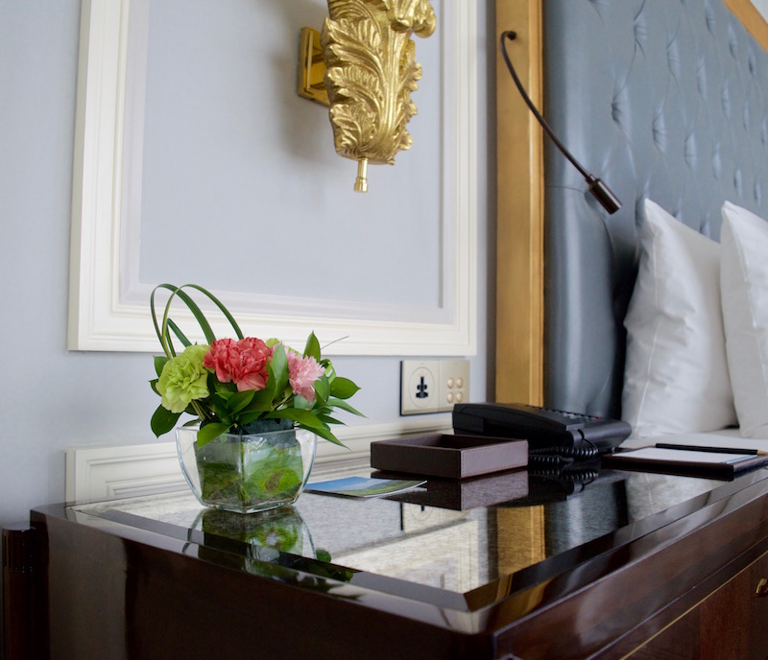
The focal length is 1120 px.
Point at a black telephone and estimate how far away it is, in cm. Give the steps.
Position in the image: (541, 428)
Opposite edges: (453, 414), (626, 437)
Span in pixels = √((626 − 453)² + (437 − 414)²) = 175 px
True span ≈ 24.9 cm
Depth = focal length × true span / span in pixels = 1120 × 24.9 / 175 = 159.4 cm
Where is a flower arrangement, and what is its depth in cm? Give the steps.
Position in the image: (242, 380)
Opposite edges: (156, 357), (359, 412)
Span in pixels = √((359 − 156)² + (412 − 357)²) = 210 px
True span ≈ 22.9 cm
Depth = focal length × true span / span in pixels = 1120 × 22.9 / 210 = 122.1 cm
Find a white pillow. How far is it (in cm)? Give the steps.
Position in the image: (675, 334)
Opposite edges: (665, 211), (679, 432)
Span in pixels = √((679 − 665)² + (432 − 211)²) = 221 px
True span ≈ 40.4 cm
Depth = focal length × true span / span in pixels = 1120 × 40.4 / 221 = 204.7 cm
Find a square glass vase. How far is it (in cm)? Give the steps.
Position in the image: (247, 467)
Opposite edges: (181, 469), (311, 466)
Span in pixels = √((311 − 181)² + (469 − 466)²) = 130 px
True span ≈ 14.1 cm
Depth = focal length × true span / span in pixels = 1120 × 14.1 / 130 = 121.5 cm
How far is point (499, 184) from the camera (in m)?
2.039
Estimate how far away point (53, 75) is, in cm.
135.6
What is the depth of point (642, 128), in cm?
231.1
